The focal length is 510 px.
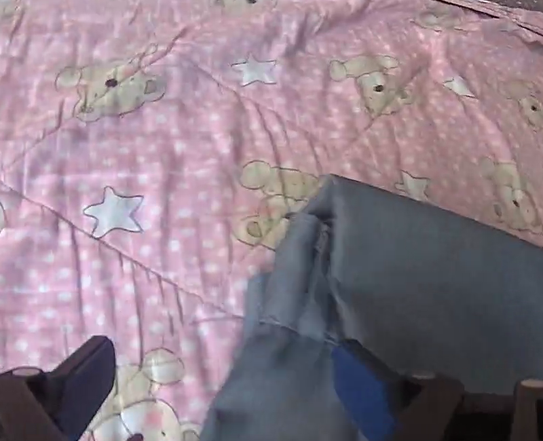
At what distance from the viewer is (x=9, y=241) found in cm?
21.2

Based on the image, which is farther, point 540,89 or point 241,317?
point 540,89

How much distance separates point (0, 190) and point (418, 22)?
0.34 m

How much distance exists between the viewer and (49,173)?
0.23 metres

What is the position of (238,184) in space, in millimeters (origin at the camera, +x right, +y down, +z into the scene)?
(-17, -19, 265)

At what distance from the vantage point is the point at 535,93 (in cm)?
41.0

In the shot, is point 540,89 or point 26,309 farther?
point 540,89

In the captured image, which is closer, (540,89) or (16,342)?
(16,342)

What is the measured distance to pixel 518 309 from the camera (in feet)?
0.69

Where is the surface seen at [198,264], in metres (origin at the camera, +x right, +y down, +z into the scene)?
(-0.034, 0.021, 0.238)

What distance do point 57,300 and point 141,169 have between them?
8.0cm

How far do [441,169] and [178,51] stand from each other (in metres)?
0.18

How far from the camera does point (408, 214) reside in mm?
220

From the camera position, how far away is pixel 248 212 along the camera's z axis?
25.9 cm

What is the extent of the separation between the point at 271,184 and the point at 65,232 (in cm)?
11.0

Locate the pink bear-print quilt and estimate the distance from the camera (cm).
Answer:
(18, 152), 23.2 cm

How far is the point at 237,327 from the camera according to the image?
0.23 metres

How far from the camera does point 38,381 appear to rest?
91mm
